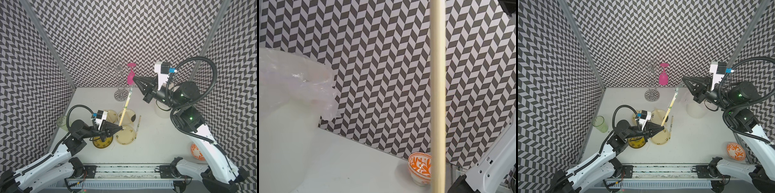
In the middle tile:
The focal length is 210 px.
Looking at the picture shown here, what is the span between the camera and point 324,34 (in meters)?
0.73

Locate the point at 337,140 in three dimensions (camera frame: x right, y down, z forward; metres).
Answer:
(-0.149, 0.134, 0.700)

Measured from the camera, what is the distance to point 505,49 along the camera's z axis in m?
0.59

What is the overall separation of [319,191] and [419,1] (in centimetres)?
54.3

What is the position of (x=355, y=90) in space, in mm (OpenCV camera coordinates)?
(-100, -16, 752)

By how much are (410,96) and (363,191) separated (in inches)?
12.32

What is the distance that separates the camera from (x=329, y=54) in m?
0.74

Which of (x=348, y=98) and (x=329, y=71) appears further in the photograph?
(x=348, y=98)

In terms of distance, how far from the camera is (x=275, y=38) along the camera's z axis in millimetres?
770

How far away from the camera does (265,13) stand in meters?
0.75

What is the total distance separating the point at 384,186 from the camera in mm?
564

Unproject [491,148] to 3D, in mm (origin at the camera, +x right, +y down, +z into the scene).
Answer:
(214, 101, 400)

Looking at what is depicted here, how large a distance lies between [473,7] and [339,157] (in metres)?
0.56

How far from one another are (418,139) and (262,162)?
0.47 meters

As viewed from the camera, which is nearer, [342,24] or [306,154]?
[306,154]

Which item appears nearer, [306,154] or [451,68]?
[306,154]

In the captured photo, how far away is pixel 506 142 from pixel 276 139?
422 millimetres

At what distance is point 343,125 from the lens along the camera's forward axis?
801 mm

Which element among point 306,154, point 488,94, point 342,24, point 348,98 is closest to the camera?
point 306,154

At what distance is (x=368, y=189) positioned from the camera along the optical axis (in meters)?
0.55

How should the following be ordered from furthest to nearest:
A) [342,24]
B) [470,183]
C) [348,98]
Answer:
1. [348,98]
2. [342,24]
3. [470,183]

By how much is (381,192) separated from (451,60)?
0.41 m

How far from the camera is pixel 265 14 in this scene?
0.75m
